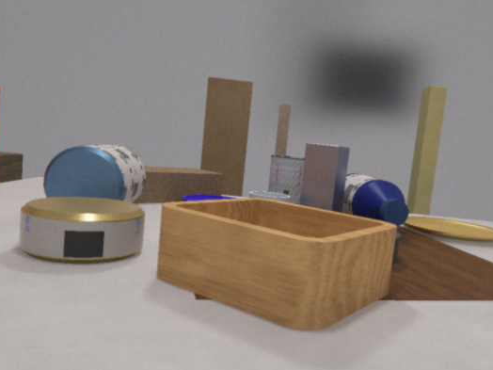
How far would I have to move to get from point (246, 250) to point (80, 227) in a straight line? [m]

0.127

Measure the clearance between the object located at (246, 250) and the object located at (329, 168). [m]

0.146

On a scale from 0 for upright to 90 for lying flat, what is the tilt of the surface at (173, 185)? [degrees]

0

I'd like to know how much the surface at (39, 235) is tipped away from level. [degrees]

90

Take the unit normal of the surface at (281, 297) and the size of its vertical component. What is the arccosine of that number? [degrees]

90

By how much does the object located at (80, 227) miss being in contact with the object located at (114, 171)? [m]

0.052

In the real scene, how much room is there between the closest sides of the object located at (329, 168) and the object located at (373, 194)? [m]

0.016

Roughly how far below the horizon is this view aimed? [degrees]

6

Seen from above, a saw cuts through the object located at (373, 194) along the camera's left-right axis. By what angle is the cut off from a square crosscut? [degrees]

5

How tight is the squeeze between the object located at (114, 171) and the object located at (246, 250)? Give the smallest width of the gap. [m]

0.137

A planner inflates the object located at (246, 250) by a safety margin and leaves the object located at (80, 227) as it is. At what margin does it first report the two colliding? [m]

0.035

